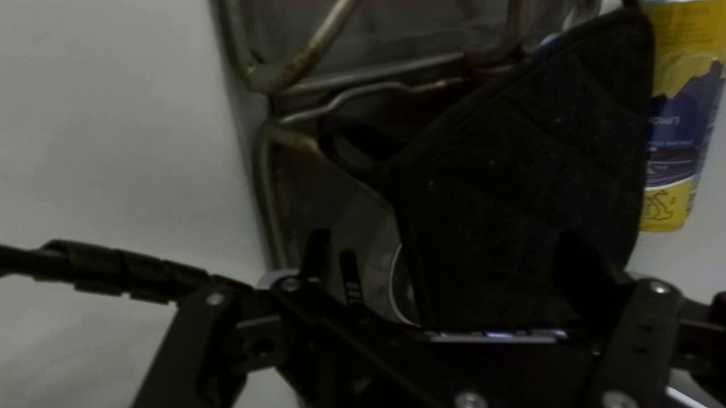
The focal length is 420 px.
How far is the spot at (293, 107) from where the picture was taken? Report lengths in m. 0.155 m
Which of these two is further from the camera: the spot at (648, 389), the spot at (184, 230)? The spot at (184, 230)
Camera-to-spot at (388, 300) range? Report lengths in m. 0.223 m
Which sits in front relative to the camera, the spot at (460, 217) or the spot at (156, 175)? The spot at (156, 175)
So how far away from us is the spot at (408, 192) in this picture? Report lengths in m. 0.146 m
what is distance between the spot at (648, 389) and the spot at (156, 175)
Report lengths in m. 0.139 m
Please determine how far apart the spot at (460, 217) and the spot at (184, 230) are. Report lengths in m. 0.102 m
